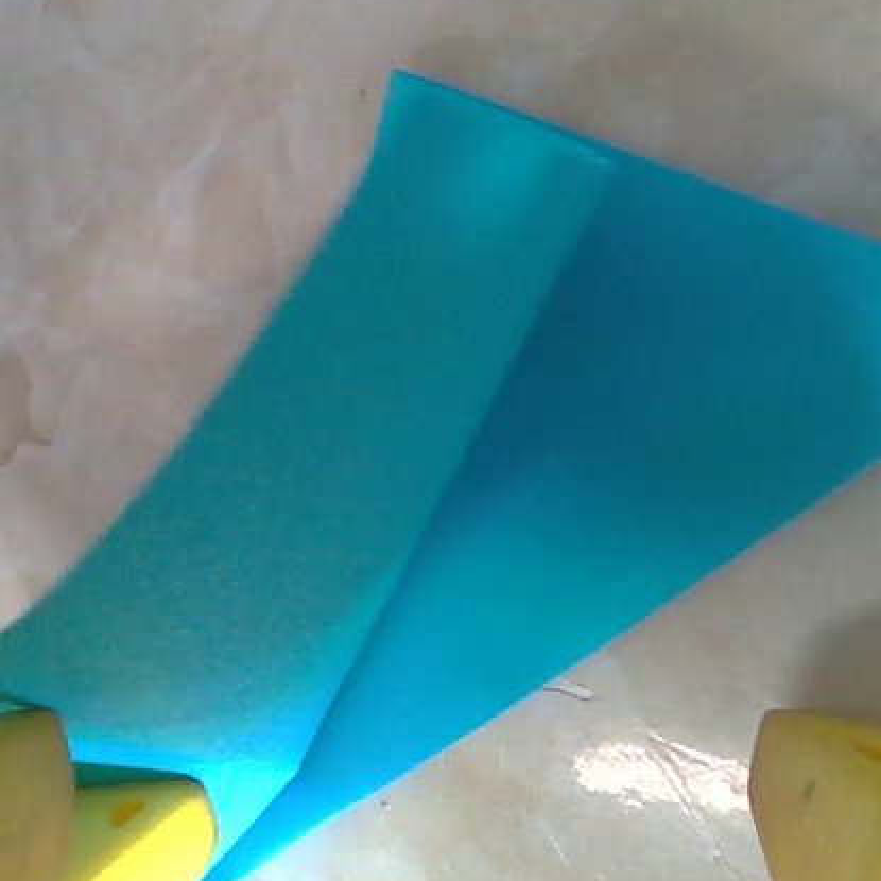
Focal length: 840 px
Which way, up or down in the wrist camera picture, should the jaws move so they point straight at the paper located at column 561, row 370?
up
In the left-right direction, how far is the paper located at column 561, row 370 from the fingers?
right: 0.7 in
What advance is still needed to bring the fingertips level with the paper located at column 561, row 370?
1.1 in
